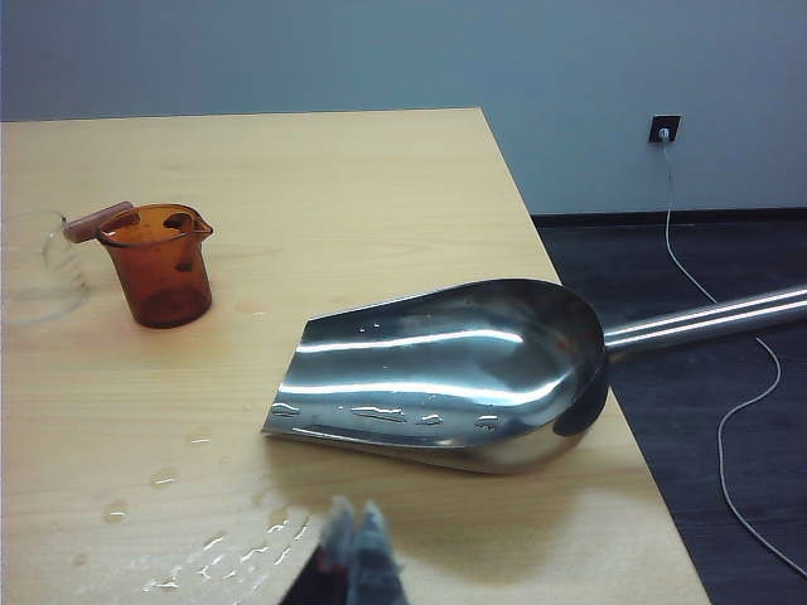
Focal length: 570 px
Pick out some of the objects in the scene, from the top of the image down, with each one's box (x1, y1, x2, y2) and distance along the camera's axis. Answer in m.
black power outlet: [648, 115, 681, 142], 1.896 m
amber measuring cup: [95, 204, 213, 328], 0.333 m
clear glass cup: [1, 210, 88, 325], 0.400 m
metal scoop: [264, 279, 807, 473], 0.285 m

